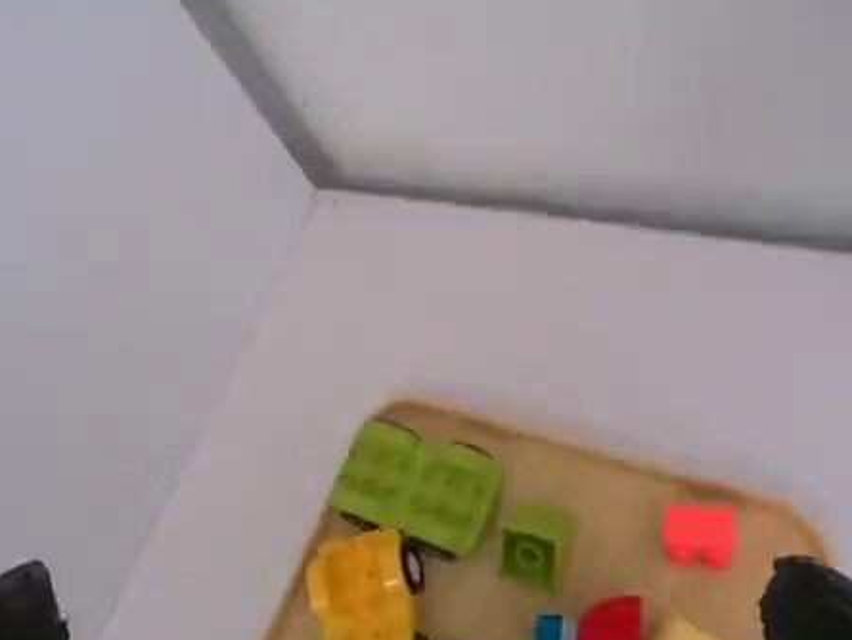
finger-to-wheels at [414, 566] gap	33.6 centimetres
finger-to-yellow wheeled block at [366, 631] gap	33.0 centimetres
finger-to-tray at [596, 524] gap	33.3 centimetres
